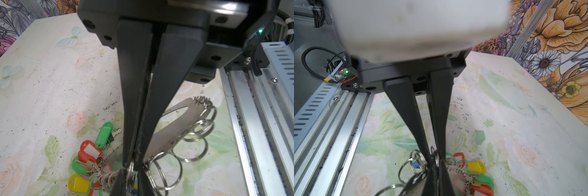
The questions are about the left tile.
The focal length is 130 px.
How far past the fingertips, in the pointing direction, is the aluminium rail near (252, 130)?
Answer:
Around 95 mm to go.
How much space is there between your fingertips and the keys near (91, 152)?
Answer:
I'd put it at 128 mm.
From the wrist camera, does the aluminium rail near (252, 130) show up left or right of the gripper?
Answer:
Should be right.
